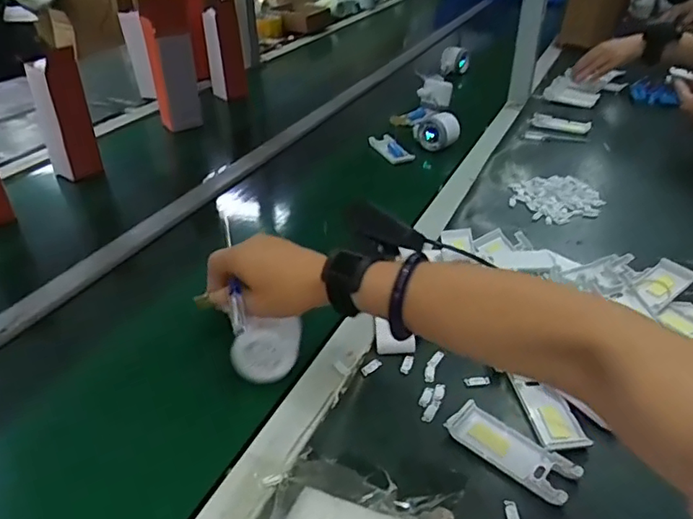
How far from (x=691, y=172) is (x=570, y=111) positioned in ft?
0.952

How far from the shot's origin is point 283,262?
0.455m

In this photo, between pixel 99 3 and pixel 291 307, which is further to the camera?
pixel 99 3

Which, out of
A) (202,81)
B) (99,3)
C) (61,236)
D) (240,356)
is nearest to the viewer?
(240,356)

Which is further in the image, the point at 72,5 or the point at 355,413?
the point at 72,5

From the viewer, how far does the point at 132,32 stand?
113.6 centimetres

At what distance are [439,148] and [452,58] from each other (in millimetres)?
478

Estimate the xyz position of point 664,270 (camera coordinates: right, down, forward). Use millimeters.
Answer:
(351, 12, 604)

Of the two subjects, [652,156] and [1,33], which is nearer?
[652,156]

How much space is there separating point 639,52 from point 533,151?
37.9 cm

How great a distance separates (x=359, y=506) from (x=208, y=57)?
1.055 metres

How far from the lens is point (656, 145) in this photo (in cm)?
93.6

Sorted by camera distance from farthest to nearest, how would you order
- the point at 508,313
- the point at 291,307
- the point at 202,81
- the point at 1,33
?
the point at 1,33 > the point at 202,81 > the point at 291,307 > the point at 508,313

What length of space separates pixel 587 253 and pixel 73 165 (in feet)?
2.561

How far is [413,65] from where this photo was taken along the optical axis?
4.437 ft

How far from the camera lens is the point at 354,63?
2063mm

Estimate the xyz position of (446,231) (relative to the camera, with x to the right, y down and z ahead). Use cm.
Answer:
(13.2, -3.7, 72.1)

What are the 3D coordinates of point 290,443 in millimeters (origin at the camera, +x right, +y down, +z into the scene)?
(-47, 154, 457)

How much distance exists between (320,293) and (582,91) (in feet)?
3.258

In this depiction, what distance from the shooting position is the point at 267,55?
1.495 metres

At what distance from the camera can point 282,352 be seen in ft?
1.667

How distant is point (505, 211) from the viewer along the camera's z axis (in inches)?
31.13

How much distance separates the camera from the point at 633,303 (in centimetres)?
56.4
